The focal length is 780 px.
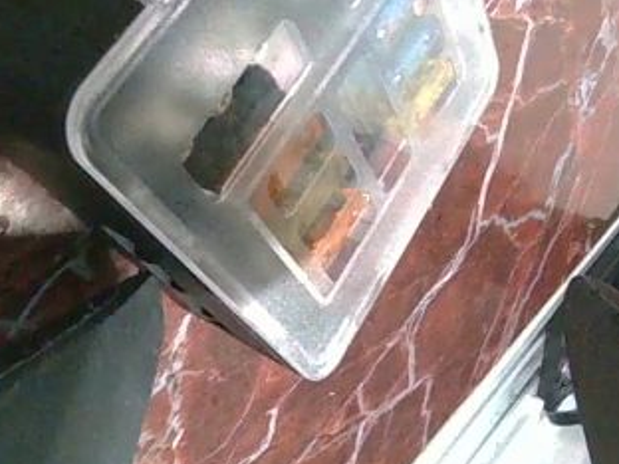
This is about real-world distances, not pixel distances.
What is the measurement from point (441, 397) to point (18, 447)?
0.815 feet

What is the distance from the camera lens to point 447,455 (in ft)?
1.127

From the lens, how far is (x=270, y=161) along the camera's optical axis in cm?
12.1

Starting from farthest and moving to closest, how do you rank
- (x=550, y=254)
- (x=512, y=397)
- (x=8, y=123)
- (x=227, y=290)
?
1. (x=512, y=397)
2. (x=550, y=254)
3. (x=227, y=290)
4. (x=8, y=123)

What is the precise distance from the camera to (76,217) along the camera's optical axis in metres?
0.140

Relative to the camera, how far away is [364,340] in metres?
0.246

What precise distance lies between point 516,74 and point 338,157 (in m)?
0.158

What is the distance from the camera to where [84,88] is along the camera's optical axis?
9.2cm

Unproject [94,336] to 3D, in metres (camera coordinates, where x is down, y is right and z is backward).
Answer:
(0.015, -0.030, -0.112)

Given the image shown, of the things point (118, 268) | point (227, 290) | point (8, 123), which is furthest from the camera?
point (118, 268)

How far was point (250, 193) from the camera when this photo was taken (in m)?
0.120

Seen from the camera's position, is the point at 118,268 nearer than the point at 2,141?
No

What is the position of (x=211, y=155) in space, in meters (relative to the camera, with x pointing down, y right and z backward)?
(-0.011, -0.014, -0.111)

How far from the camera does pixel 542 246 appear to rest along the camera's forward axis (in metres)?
0.355

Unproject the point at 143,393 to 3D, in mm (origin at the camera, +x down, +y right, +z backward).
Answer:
(26, -27, -130)

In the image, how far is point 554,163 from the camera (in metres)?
0.334

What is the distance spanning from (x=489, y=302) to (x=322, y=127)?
0.700 ft

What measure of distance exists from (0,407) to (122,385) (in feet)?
0.109

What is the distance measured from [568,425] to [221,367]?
377mm

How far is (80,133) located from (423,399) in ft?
0.767

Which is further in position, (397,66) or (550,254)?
(550,254)

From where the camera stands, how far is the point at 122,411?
0.395ft

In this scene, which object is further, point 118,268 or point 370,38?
point 118,268
